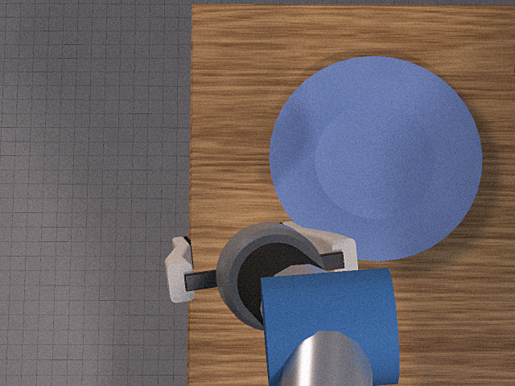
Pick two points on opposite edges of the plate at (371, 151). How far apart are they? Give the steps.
True size ≈ 17.5 cm
Edges: (286, 103), (469, 208)
Size in pixels = sqrt((469 - 286)^2 + (208 - 103)^2) = 211 px
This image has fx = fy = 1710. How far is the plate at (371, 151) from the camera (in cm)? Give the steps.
Distance from the camera = focal length * true size / size in pixels = 1710 * 17.5 / 211 = 141.8 cm
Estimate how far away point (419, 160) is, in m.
1.43
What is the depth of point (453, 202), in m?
1.41
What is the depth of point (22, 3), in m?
2.17
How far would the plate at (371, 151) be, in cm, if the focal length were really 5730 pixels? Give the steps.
Distance from the camera = focal length * true size / size in pixels = 5730 * 17.5 / 211 = 475.2 cm
